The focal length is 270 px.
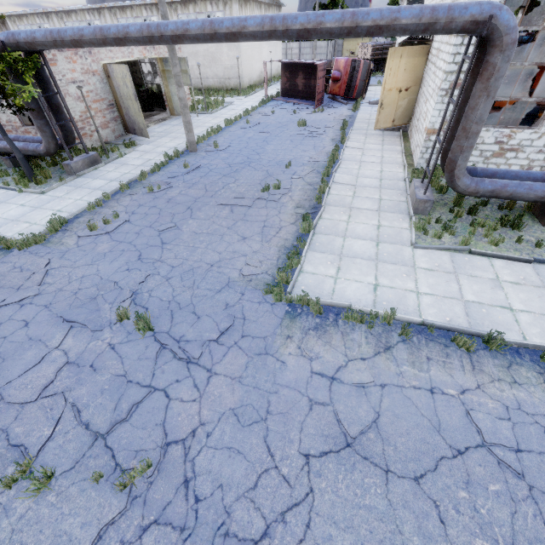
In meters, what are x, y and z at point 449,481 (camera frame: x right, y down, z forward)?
(2.55, 3.02, 3.94)

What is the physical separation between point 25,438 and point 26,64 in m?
14.0

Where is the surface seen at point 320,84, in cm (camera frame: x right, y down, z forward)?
(406, -1585, 2300)

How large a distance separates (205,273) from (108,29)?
8.87 m

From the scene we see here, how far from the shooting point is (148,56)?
19.7m

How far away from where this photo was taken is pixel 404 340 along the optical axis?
5.75 m

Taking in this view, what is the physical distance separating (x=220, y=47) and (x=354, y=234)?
32.9 m

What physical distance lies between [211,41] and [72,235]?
7.72 m

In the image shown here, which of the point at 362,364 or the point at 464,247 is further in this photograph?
the point at 464,247

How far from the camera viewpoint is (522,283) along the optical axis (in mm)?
6910

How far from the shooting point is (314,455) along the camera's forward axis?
4.24m

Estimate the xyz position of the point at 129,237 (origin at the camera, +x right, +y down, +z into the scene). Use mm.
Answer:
(-4776, -1183, 9125)

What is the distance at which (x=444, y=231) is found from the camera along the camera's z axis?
27.1 ft

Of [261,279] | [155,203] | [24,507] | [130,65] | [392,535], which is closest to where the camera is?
[392,535]

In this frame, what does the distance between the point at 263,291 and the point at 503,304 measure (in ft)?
18.7

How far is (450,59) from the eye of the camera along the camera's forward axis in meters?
10.1

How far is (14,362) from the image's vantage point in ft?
18.4

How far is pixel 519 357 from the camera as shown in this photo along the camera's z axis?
5375 mm

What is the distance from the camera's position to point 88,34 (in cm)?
920

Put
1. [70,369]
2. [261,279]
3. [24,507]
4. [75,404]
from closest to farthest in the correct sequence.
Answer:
1. [24,507]
2. [75,404]
3. [70,369]
4. [261,279]

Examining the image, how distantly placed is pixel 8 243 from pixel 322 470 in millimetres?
10983

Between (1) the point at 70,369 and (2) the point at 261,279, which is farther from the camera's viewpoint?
(2) the point at 261,279
